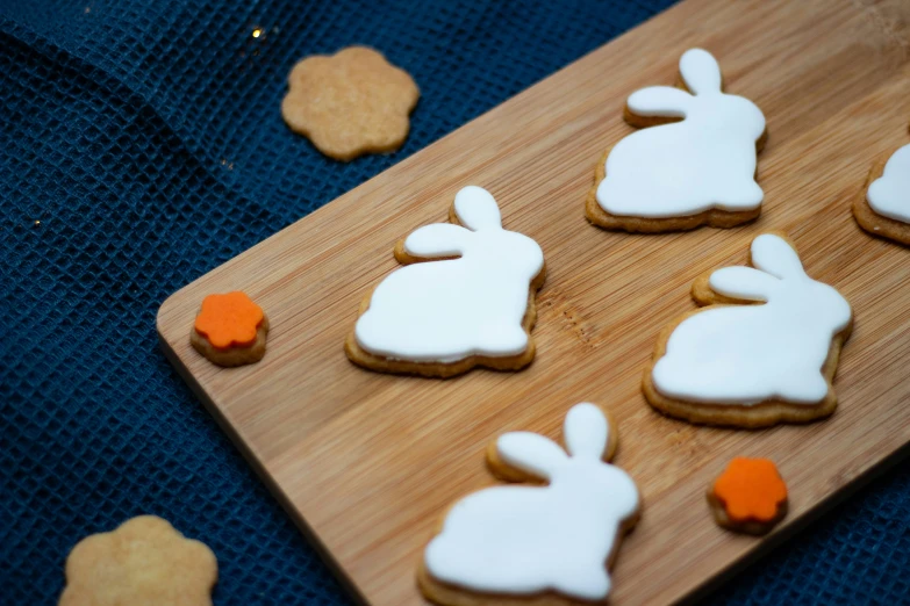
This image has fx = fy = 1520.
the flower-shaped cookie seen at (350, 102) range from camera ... 21.3 in
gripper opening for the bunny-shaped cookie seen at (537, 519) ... 2.7 in
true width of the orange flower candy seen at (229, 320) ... 0.8 in
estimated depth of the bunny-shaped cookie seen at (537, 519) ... 17.1 in
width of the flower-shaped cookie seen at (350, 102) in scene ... 1.8 in
